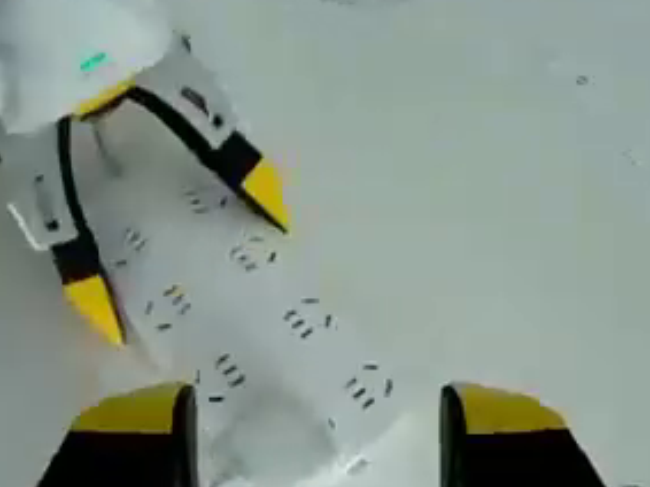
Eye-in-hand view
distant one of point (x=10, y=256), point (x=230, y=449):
Point (x=10, y=256).
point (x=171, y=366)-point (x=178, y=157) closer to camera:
Point (x=171, y=366).
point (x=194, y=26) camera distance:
39.8 cm.
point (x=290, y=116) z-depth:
34.6 cm.
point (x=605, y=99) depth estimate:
39.1 cm.
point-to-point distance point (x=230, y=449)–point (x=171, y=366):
5.3 cm.
